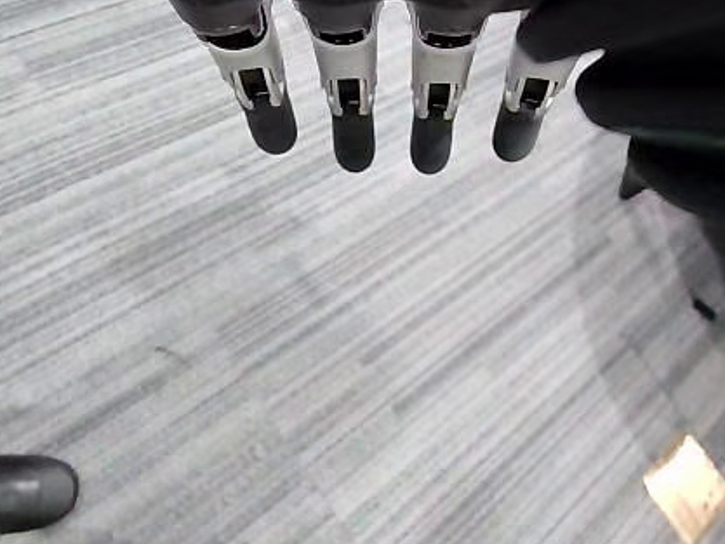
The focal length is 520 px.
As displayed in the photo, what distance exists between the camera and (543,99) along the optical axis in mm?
152

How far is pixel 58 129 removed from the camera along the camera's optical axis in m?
0.58

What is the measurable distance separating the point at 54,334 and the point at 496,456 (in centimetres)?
49.0

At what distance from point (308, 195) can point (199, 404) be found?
0.26m

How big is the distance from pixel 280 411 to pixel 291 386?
0.03 metres

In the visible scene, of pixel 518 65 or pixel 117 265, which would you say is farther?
pixel 117 265

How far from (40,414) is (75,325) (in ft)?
0.28

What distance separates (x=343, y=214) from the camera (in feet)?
2.11

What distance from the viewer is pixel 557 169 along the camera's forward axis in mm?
753

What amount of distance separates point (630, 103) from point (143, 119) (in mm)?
620

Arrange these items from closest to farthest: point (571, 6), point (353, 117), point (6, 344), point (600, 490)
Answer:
point (571, 6) → point (353, 117) → point (6, 344) → point (600, 490)

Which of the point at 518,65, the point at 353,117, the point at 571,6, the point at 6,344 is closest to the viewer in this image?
the point at 571,6

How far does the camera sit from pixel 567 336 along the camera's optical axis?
0.69m

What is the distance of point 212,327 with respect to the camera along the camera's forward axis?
1.863 feet

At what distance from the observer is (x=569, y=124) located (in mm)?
782

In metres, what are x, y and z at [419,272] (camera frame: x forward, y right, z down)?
(0.651, 0.072, 0.000)

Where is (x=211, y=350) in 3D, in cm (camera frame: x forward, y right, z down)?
(56.1, -15.6, 8.2)

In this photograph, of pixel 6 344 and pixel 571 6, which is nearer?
pixel 571 6

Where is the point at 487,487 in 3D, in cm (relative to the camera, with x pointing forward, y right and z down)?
(60.2, 14.8, 25.5)

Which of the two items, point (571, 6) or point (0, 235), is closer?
point (571, 6)

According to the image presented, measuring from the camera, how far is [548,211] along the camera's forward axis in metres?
0.73

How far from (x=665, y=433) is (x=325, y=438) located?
0.47 m

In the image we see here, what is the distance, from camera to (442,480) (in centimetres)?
59.0
